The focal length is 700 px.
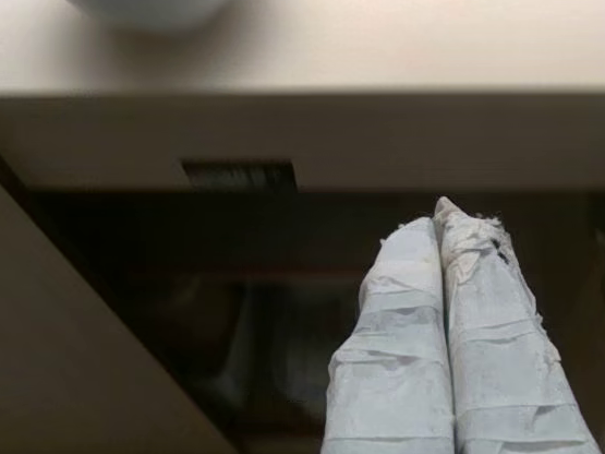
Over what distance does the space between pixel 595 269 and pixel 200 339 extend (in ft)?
1.900

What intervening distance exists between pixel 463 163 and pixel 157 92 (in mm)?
167

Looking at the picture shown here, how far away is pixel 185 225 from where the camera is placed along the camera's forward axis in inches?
31.17

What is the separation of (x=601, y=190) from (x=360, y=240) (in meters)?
0.362

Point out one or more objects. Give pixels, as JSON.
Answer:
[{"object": "open cabinet", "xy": [141, 315]}]

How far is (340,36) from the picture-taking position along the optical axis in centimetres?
37.3

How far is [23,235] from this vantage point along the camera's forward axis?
503 mm

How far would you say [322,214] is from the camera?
0.803 metres

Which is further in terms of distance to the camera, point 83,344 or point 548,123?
point 83,344

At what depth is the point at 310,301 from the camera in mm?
993

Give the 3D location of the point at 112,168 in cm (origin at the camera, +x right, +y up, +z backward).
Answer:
(-11.1, 3.4, -43.9)

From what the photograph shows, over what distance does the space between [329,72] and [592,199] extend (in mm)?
217

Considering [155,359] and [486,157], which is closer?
[486,157]

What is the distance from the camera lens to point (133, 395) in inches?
32.38

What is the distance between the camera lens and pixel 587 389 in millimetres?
528

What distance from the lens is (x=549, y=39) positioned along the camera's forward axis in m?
0.355

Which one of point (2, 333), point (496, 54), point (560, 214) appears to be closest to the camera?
point (496, 54)

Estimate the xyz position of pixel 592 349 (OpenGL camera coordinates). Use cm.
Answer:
(21.9, -9.3, -50.8)
